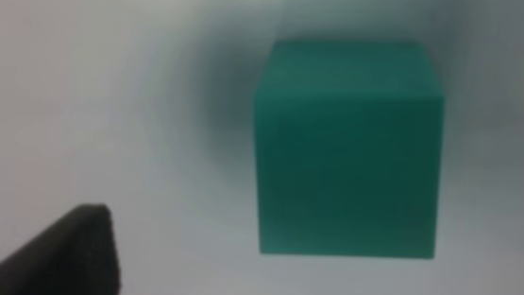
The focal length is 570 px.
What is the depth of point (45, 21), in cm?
14.7
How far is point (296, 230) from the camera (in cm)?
12.5
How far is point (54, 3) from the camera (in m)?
0.146
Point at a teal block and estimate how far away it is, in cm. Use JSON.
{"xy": [349, 112], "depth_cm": 11.8}
